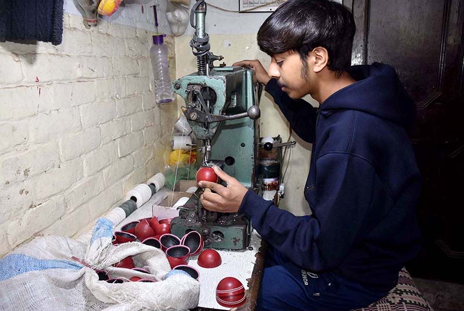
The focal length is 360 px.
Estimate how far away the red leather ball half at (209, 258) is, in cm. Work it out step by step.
Endpoints: (197, 259), (221, 259)
Real size ≈ 8.4 cm
Size in pixels = 221 − 197 = 24 px
Distance from the camera = focal length × real size / size in pixels = 360 × 8.4 / 24 = 126.0 cm
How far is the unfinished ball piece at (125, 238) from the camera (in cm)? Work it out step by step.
Endpoints: (114, 238), (136, 236)
Real size ≈ 7.9 cm
Size in pixels = √((136 − 114)² + (238 − 236)²) = 22 px
Distance from the camera = focal length × real size / size in pixels = 360 × 7.9 / 22 = 129.3 cm
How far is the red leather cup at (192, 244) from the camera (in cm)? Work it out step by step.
Endpoints: (186, 233), (201, 251)
Real size ≈ 8.5 cm
Size in pixels = √((201 − 186)² + (251 − 233)²) = 23 px
Distance from the camera = focal length × real size / size in pixels = 360 × 8.5 / 23 = 133.0 cm
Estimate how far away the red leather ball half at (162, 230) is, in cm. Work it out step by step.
Endpoints: (154, 229), (170, 229)
Real size ≈ 6.1 cm
Size in pixels = 170 − 154 = 16 px
Distance from the camera = focal length × real size / size in pixels = 360 × 6.1 / 16 = 137.2 cm
